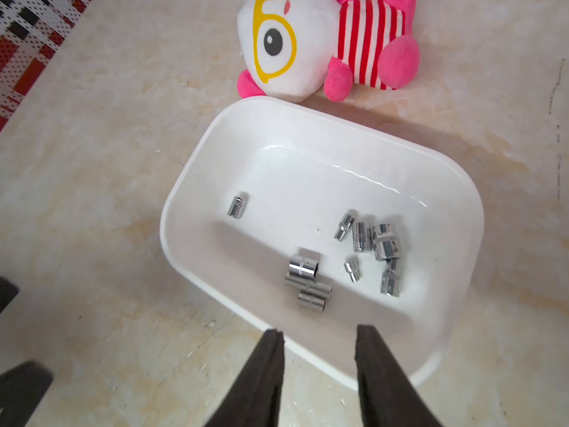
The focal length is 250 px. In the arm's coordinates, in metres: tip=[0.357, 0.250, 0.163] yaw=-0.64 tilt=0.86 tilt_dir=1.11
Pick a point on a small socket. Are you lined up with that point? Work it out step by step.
Small socket: at (348, 219)
Spot straight below the gripper: (349, 328)
Error right in the picture ~ 0.004 m
Error up in the picture ~ 0.092 m
Picture right, in the arm's axes = (cos(yaw), sin(yaw)) = (cos(-0.64), sin(-0.64)) = (0.802, -0.597)
Picture up, in the arm's axes = (-sin(yaw), cos(yaw)) = (0.597, 0.802)
Move = error right * picture right + error up * picture up = 0.004 * (0.802, -0.597) + 0.092 * (0.597, 0.802) = (0.058, 0.071) m
Target = tip + move = (0.357, 0.250) + (0.058, 0.071) = (0.415, 0.321) m
Distance to move = sqrt(0.058**2 + 0.071**2) = 0.092 m
Lined up (within 0.02 m)? 0.092 >= 0.02, so no
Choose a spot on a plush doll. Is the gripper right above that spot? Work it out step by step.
Plush doll: at (315, 38)
Spot straight below the gripper: (349, 328)
Error right in the picture ~ -0.017 m
Error up in the picture ~ 0.245 m
Picture right, in the arm's axes = (cos(yaw), sin(yaw)) = (cos(-0.64), sin(-0.64)) = (0.802, -0.597)
Picture up, in the arm's axes = (-sin(yaw), cos(yaw)) = (0.597, 0.802)
Move = error right * picture right + error up * picture up = -0.017 * (0.802, -0.597) + 0.245 * (0.597, 0.802) = (0.133, 0.207) m
Target = tip + move = (0.357, 0.250) + (0.133, 0.207) = (0.490, 0.457) m
Distance to move = sqrt(0.133**2 + 0.207**2) = 0.246 m
Lined up (within 0.02 m)? 0.246 >= 0.02, so no
